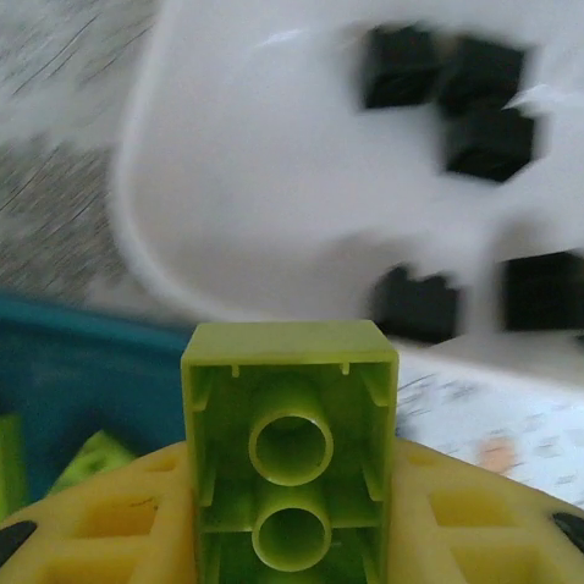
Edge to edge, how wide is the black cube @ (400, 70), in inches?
1.3 inches

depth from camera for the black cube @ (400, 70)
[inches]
7.7 inches

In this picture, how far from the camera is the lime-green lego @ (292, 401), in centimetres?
7.9 centimetres

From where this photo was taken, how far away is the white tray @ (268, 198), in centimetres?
21.6 centimetres

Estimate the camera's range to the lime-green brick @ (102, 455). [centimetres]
17.6 centimetres

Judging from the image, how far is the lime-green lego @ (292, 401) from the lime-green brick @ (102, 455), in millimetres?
127 millimetres

